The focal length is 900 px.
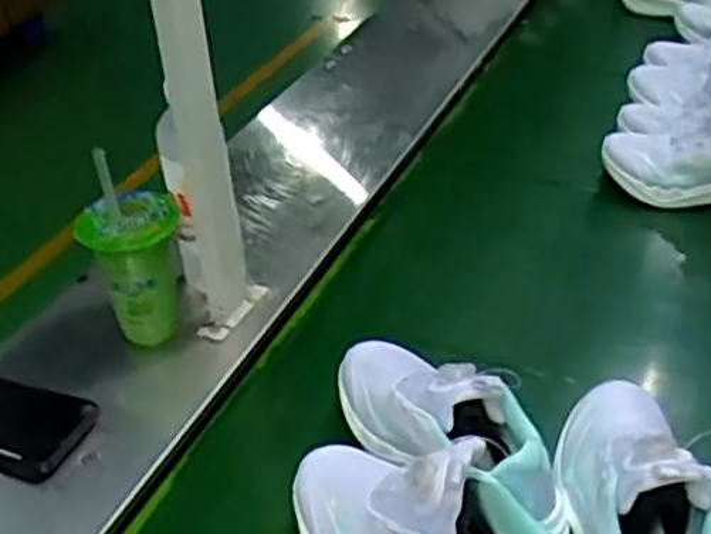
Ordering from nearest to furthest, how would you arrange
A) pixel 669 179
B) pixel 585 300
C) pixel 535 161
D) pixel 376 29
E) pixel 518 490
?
pixel 518 490 → pixel 585 300 → pixel 669 179 → pixel 535 161 → pixel 376 29

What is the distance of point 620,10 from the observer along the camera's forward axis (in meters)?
1.518

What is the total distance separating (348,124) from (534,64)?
346 millimetres

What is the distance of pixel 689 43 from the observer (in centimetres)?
124.8

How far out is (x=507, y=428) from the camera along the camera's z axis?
27.03 inches

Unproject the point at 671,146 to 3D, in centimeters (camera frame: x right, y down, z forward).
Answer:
(36.4, -13.8, 103.5)

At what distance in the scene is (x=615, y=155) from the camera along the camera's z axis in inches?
41.13

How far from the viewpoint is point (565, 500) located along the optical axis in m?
0.671

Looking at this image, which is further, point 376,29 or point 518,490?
point 376,29

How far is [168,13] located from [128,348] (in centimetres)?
33.2

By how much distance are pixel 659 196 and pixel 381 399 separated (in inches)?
18.43

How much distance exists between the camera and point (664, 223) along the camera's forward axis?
39.80 inches

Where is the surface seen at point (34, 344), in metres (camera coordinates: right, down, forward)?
(-0.310, 0.075, 0.860)

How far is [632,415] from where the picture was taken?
68.8cm

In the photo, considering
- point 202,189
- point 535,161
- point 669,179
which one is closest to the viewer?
point 202,189

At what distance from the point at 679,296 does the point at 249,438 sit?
0.446 m

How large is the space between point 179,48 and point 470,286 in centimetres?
39.2

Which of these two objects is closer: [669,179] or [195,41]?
[195,41]

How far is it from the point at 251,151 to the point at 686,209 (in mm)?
518

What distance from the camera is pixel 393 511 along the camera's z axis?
0.614 metres

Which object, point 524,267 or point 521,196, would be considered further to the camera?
point 521,196

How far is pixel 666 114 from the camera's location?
3.587 ft

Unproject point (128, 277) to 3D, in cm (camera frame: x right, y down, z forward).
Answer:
(-20.5, 1.0, 80.4)
